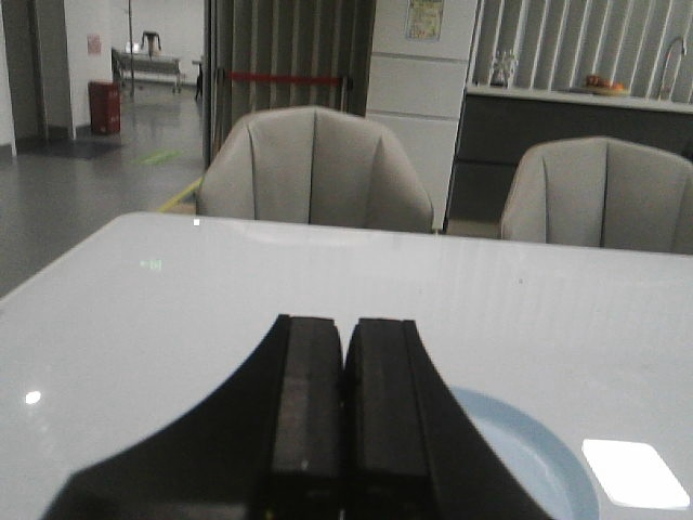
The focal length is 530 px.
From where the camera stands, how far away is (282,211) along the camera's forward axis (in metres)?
1.14

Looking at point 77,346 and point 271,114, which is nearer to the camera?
point 77,346

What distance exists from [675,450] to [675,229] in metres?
0.75

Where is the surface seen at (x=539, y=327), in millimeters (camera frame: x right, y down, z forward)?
(217, 104, 603)

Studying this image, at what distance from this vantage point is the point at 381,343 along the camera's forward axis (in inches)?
4.10

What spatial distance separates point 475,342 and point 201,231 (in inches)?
18.19

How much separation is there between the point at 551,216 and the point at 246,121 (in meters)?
0.66

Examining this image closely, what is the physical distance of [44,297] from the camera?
0.58 m

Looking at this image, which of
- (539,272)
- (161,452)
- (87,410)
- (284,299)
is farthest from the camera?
(539,272)

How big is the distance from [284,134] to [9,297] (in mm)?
674

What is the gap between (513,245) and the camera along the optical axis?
88.5cm

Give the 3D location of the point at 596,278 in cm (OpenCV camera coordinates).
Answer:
(35.7, 6.2, 76.9)

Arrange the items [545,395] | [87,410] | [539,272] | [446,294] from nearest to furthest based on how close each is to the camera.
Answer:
[87,410] → [545,395] → [446,294] → [539,272]

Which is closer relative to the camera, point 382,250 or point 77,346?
point 77,346

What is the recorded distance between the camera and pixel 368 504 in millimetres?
71

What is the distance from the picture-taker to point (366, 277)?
69.9 centimetres

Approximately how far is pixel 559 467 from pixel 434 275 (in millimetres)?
356

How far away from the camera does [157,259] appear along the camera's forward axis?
2.304 feet

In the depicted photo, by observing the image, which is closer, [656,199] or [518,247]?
[518,247]

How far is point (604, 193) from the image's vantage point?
1094 millimetres

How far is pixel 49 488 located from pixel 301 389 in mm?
336

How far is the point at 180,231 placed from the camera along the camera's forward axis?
81.5 cm

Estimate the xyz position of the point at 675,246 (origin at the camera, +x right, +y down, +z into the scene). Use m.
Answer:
(0.632, 0.020, 1.034)
